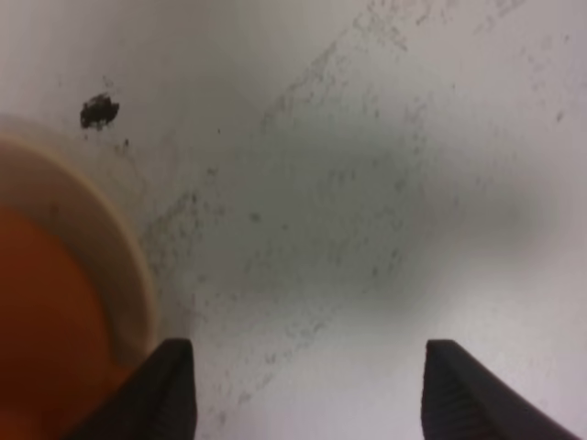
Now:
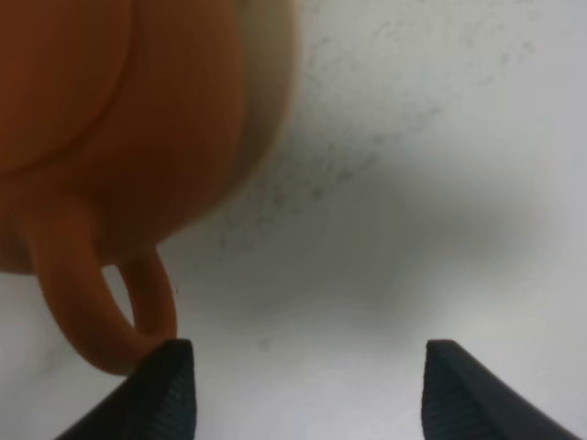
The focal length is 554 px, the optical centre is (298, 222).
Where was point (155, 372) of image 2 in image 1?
on the gripper
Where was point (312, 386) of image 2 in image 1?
out of view
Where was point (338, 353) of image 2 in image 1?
out of view
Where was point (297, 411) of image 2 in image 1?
out of view
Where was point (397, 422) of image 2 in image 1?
out of view
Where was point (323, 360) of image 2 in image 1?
out of view
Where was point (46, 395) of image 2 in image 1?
out of view
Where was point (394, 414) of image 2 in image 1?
out of view
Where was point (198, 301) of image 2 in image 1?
out of view
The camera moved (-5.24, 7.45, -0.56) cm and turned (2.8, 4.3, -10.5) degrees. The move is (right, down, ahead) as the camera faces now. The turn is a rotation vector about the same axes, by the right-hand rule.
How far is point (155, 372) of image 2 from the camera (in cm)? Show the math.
Match in image 1: it moves with the camera, so can't triangulate
Depth ≈ 10.2 cm
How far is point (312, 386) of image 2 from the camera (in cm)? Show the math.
Match in image 1: out of view, so can't triangulate
Depth ≈ 17.6 cm
